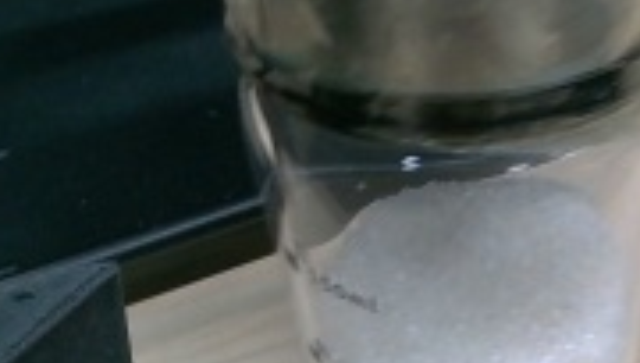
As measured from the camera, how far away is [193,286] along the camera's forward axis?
0.228 metres

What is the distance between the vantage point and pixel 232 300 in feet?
0.731

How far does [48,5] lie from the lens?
0.346 m

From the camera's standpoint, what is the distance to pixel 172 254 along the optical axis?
22.5cm
